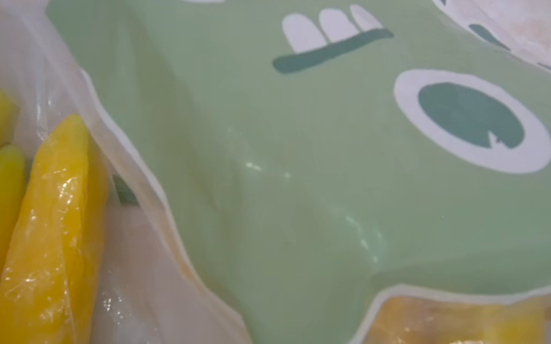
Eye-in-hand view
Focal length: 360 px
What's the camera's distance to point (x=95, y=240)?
roughly 159 mm
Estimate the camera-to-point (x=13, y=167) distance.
roughly 156 mm
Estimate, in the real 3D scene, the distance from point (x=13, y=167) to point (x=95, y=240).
roughly 43 mm
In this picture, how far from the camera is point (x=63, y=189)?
roughly 152 mm
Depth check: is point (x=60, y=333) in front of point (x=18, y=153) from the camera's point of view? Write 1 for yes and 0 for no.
1
